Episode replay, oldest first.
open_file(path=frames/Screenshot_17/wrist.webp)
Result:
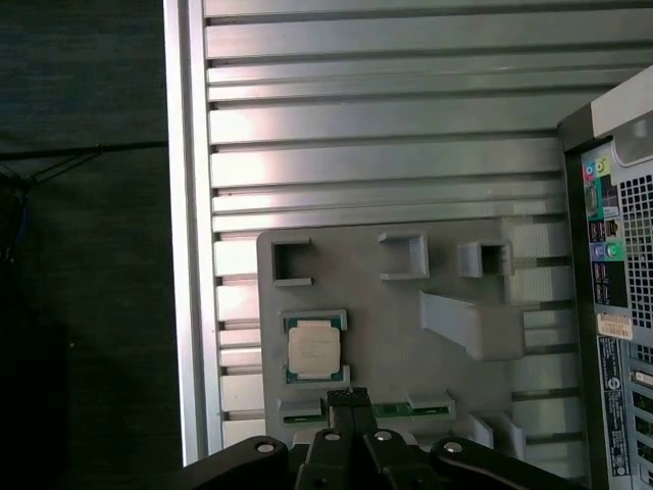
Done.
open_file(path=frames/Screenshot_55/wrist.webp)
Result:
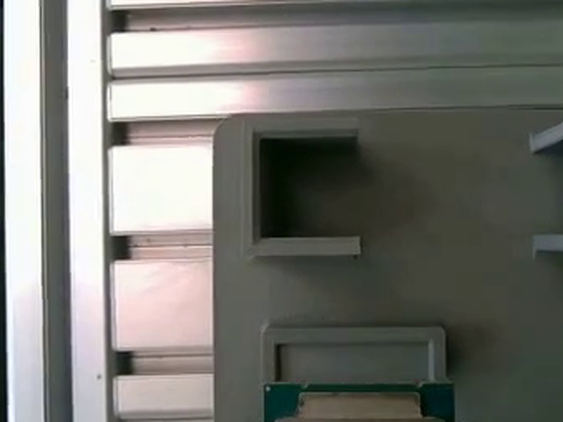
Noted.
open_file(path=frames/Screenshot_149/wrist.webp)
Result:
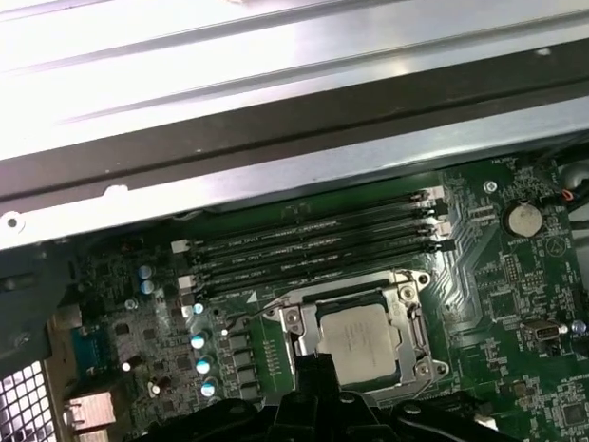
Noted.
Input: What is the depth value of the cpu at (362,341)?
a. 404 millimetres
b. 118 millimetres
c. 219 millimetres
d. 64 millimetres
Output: c. 219 millimetres
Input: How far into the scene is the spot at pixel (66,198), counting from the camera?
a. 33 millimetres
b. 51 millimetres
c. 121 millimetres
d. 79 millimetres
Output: d. 79 millimetres
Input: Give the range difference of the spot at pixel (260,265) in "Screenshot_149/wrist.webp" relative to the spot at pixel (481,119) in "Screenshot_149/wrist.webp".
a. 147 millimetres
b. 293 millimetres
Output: a. 147 millimetres
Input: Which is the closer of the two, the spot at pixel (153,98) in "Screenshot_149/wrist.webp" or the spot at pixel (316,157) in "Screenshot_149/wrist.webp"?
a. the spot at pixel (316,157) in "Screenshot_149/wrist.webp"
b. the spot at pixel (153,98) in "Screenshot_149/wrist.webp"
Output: a. the spot at pixel (316,157) in "Screenshot_149/wrist.webp"
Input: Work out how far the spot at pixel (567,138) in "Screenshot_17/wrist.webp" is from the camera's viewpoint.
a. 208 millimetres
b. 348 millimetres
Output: b. 348 millimetres
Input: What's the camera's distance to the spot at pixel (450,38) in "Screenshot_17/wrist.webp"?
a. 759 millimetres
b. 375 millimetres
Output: b. 375 millimetres
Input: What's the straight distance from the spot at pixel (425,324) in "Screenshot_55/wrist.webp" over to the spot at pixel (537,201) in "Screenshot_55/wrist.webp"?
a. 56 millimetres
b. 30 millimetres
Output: a. 56 millimetres
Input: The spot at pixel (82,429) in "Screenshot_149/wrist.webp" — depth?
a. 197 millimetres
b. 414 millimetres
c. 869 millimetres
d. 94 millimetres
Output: a. 197 millimetres
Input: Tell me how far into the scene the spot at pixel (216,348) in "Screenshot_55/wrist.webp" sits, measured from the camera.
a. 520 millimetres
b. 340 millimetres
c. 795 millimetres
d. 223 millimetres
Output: d. 223 millimetres
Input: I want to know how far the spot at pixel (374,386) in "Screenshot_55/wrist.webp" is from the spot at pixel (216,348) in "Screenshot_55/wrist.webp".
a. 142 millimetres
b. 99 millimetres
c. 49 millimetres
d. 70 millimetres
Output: d. 70 millimetres
